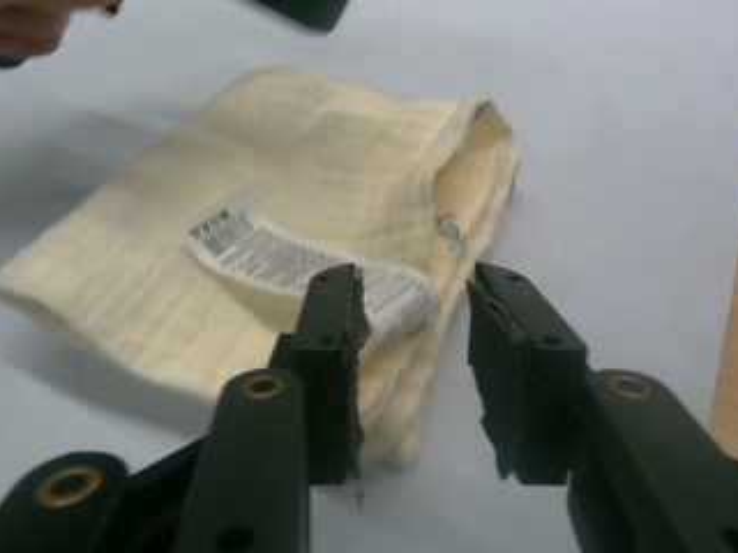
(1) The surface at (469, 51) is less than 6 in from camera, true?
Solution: no
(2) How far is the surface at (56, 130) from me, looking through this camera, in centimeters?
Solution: Roughly 26.8 cm.
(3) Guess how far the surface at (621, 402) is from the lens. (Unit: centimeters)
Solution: Close to 6.7 cm.
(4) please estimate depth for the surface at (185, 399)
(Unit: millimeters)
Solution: About 173 mm.
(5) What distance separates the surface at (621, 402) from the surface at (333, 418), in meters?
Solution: roughly 0.041 m
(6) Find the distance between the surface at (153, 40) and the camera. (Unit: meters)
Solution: About 0.320 m.
